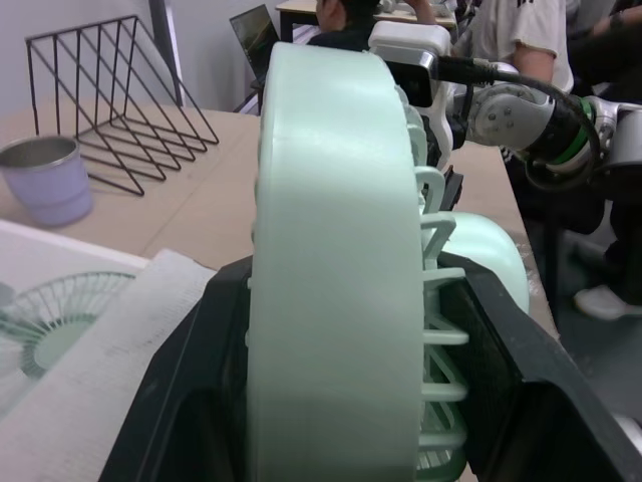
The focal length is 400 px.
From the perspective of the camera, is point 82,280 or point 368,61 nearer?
point 368,61

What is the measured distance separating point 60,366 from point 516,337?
216 millimetres

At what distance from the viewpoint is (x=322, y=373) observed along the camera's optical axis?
5.5cm

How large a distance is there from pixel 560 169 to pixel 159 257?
341mm

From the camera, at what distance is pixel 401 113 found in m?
0.069

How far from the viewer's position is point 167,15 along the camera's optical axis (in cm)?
105.0

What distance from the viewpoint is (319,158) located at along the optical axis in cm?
6.1

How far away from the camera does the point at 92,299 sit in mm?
234

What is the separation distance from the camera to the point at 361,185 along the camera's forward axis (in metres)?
0.061

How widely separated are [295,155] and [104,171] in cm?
51.0

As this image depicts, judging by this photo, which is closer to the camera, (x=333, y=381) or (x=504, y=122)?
(x=333, y=381)

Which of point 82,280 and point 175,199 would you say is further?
point 175,199

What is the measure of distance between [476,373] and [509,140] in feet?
1.043

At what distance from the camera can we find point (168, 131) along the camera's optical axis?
58.3 centimetres

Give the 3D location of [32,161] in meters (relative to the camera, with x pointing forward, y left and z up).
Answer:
(0.392, 0.291, 0.077)

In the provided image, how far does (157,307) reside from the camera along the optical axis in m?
0.230

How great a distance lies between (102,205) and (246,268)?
426mm

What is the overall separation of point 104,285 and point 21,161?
0.778ft

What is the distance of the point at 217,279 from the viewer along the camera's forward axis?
7.4cm

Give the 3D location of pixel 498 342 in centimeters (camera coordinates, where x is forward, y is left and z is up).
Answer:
(6.1, -2.7, -1.6)

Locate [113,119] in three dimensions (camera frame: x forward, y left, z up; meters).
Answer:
(0.605, 0.322, 0.182)

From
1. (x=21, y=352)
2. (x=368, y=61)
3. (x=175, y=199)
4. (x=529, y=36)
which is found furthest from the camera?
(x=529, y=36)

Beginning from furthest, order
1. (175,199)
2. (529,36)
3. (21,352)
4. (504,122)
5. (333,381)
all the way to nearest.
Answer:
1. (529,36)
2. (175,199)
3. (504,122)
4. (21,352)
5. (333,381)
